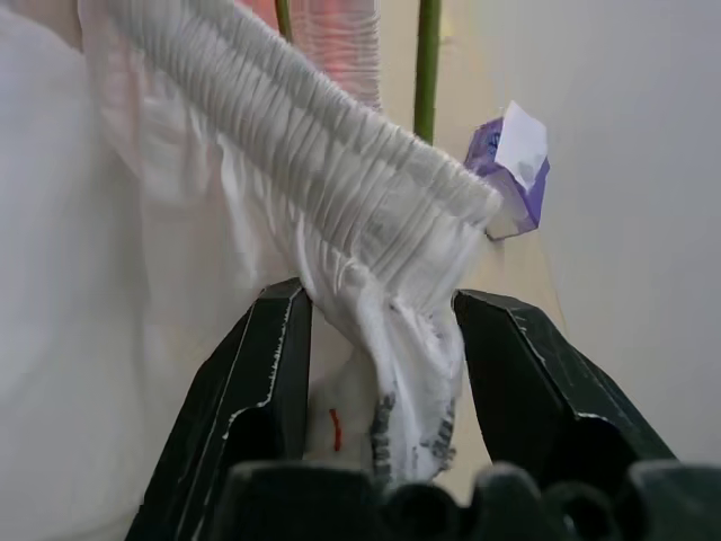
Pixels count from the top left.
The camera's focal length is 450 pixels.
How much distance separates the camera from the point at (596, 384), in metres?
Roughly 0.064 metres from the viewpoint.
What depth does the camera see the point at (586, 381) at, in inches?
Roughly 2.5 inches.
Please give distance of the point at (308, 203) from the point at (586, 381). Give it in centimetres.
6.2 centimetres or so.
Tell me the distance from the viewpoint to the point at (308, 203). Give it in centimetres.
I'd say 9.7 centimetres.
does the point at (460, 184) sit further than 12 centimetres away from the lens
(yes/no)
No
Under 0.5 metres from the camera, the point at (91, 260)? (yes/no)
Yes
